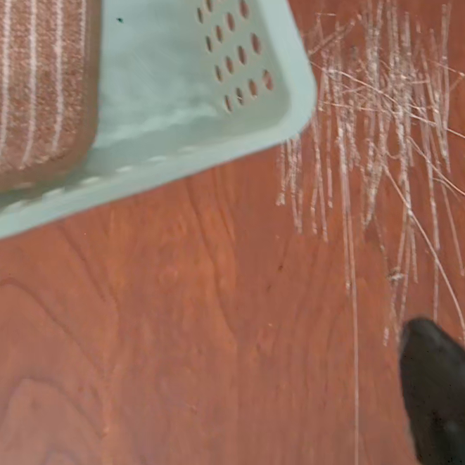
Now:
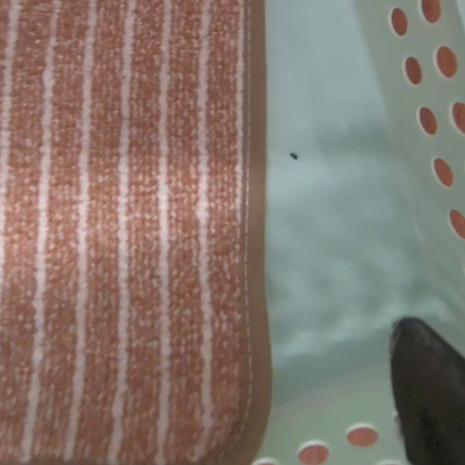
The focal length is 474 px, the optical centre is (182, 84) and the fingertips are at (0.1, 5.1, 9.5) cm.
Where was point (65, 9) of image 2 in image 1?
out of view
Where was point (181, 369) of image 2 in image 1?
[41, 136]
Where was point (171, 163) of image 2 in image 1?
[38, 19]
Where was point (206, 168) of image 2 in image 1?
[61, 22]
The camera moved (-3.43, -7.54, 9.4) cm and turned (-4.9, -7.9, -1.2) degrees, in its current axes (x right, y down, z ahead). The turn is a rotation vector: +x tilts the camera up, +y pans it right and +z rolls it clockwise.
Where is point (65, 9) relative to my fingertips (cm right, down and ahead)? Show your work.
In image 1: out of view, so can't triangulate
Depth ≈ 13.7 cm
Right of the camera ≈ -3.4 cm
Down from the camera ≈ -2.0 cm
From the fingertips = (right, down, depth) − fingertips = (-3.4, -2.0, 13.7) − (0.1, 5.1, 9.5) = (-3.5, -7.1, 4.2) cm
Would the fingertips close on that exact spot? no
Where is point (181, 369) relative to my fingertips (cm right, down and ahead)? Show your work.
In image 1: (41, 136)
Lens distortion: small
Corrected for the turn = (41, 136) rotated by (4.9, 7.9, 1.2) degrees = (110, 92)
Shift in y = 92 − 369 = -277 px
Pixels from centre = 92 − 84 = 8 px
Depth = (focal length × move down − pixels from centre × move ahead) ÷ shift = (474 × (-7.54) − 8 × 9.4) ÷ (-277) = (-3573.96 − 75.2) ÷ (-277) = -3649.16 ÷ (-277) = 13.2 cm
Right of the camera ≈ 0.0 cm
Down from the camera ≈ 7.4 cm
From the fingertips = (right, down, depth) − fingertips = (0.0, 7.4, 13.2) − (0.1, 5.1, 9.5) = (-0.1, 2.3, 3.7) cm
Would the fingertips close on that exact spot? no
